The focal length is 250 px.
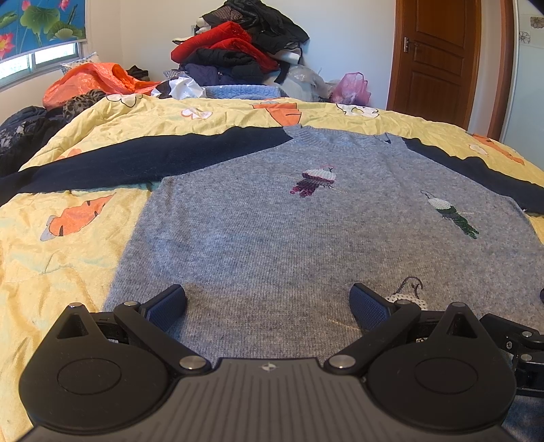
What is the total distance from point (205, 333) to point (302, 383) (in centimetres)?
8.2

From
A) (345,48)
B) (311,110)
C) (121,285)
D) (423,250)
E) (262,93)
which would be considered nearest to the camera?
(121,285)

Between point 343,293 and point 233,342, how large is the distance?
68mm

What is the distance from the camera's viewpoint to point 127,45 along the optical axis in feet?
5.907

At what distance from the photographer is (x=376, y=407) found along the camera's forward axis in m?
0.040

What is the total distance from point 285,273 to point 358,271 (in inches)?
1.83

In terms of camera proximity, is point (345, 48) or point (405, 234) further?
point (345, 48)

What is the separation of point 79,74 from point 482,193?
1.102 metres

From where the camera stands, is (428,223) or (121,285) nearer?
(121,285)

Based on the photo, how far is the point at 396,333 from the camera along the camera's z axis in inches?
2.65

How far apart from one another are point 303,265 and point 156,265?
95 mm

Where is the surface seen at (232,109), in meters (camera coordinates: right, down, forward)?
(-0.066, -0.218, 0.437)

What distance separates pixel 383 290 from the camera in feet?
0.459

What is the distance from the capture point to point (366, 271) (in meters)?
0.153

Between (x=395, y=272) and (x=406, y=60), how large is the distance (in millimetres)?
2277

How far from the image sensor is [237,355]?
0.111 m

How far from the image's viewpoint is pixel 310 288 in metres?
0.143

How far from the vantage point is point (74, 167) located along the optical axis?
27.9 centimetres

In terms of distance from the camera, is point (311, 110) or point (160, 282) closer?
point (160, 282)

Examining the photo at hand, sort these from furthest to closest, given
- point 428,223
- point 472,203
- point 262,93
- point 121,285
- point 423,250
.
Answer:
point 262,93 > point 472,203 > point 428,223 > point 423,250 > point 121,285

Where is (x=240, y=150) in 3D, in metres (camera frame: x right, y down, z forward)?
(-0.033, -0.090, 0.292)

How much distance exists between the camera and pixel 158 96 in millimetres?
646

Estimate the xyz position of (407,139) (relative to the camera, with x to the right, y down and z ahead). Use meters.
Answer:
(0.237, -0.147, 0.368)
